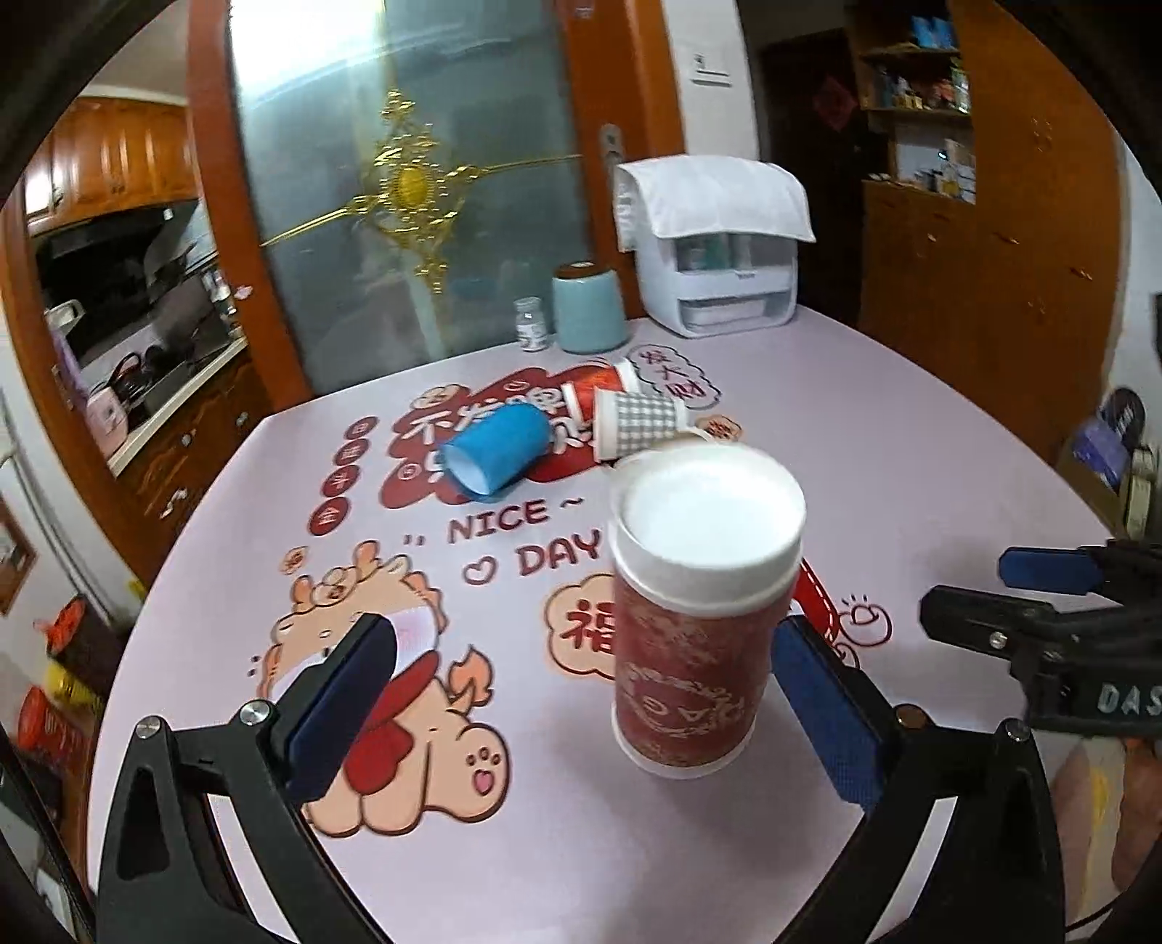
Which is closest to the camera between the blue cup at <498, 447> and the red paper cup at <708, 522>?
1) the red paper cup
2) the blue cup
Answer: 1
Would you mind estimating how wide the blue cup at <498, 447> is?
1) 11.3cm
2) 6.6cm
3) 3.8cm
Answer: 2
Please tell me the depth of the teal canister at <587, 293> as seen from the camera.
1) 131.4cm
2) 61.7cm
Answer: 2
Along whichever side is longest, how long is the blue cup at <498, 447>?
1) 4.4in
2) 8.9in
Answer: 1
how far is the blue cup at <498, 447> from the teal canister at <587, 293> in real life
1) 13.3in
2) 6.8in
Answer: 1
